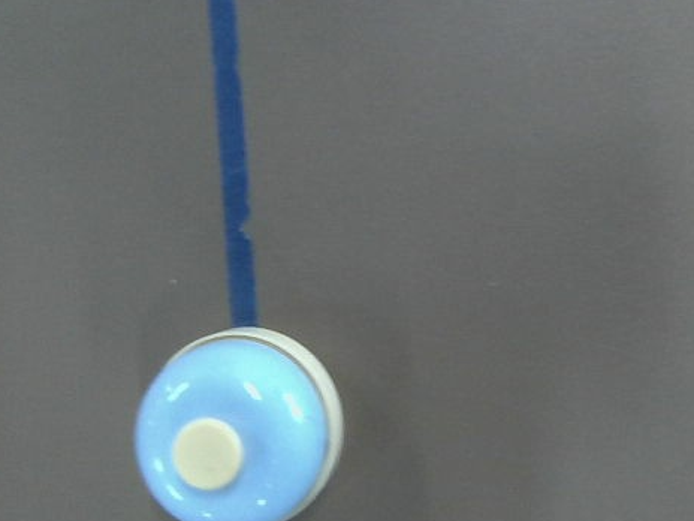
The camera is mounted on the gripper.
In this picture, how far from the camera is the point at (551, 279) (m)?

About 0.222 metres

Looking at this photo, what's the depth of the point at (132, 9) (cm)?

About 24.9 centimetres

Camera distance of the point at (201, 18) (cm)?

About 24.5 centimetres

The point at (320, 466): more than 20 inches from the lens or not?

No

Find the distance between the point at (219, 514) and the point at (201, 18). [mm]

About 164 millimetres

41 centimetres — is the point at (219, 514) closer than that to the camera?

Yes

